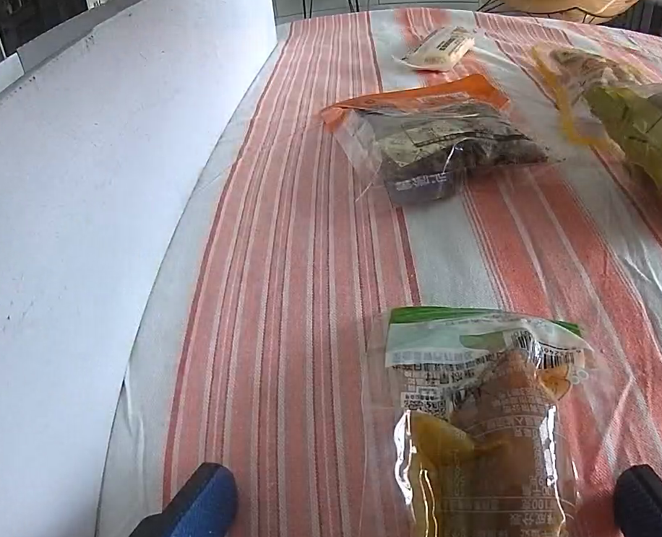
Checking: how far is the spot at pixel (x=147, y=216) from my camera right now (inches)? 6.3 inches
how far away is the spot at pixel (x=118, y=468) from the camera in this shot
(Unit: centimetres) 11.1 centimetres
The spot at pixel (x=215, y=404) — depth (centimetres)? 12.2 centimetres
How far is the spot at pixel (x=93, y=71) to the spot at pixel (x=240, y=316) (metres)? 0.098 metres
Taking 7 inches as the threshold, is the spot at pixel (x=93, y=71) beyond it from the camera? no
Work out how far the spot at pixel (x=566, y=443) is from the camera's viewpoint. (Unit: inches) 3.7 inches
